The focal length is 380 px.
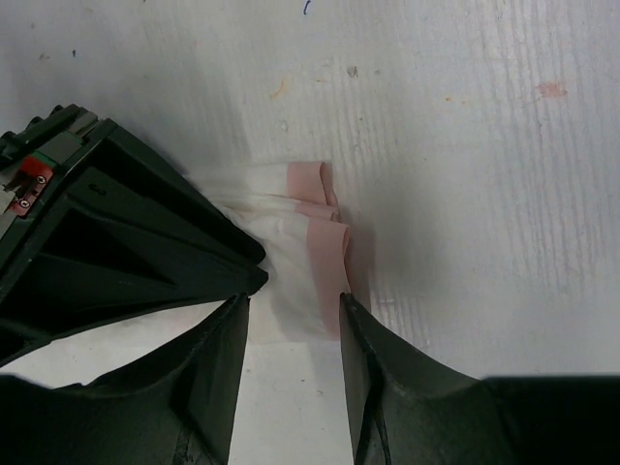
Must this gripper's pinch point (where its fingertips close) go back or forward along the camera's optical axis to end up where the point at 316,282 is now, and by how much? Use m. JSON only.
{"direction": "forward", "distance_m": 0.023}

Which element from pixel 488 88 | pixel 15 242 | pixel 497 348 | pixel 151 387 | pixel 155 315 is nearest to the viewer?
pixel 151 387

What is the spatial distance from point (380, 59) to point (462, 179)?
56mm

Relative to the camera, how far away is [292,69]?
0.512 feet

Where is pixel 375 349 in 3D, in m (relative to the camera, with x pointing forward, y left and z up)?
(0.090, -0.014, -0.027)

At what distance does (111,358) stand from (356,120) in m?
0.204

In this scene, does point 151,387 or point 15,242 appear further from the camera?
point 15,242

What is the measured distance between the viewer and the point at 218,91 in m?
0.168

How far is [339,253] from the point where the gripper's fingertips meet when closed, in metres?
0.029

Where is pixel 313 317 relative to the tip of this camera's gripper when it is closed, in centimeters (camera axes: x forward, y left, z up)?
(3.0, -0.7, -1.4)

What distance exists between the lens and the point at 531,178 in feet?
0.458

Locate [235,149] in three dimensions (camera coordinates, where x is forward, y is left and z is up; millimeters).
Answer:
(172, 37, 39)

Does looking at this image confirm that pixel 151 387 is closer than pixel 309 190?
Yes

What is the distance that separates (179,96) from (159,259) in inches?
3.21

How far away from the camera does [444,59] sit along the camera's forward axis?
0.139m

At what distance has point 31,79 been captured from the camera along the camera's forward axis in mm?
197

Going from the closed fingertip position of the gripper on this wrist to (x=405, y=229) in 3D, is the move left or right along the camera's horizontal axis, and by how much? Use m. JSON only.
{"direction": "right", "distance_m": 0.046}

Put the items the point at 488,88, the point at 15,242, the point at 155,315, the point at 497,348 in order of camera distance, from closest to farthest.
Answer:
the point at 15,242 → the point at 488,88 → the point at 497,348 → the point at 155,315

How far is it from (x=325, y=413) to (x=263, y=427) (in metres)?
0.040

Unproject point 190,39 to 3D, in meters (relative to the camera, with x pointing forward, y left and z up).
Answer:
(0.166, 0.056, 0.087)

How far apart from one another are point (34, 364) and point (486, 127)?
31.0cm

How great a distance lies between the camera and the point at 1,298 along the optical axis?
4.71 inches

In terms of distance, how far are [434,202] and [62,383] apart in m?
0.267

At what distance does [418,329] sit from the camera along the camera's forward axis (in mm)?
167

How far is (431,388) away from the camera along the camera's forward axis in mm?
64

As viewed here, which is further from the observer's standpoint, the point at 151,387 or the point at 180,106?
the point at 180,106

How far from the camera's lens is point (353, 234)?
166 mm
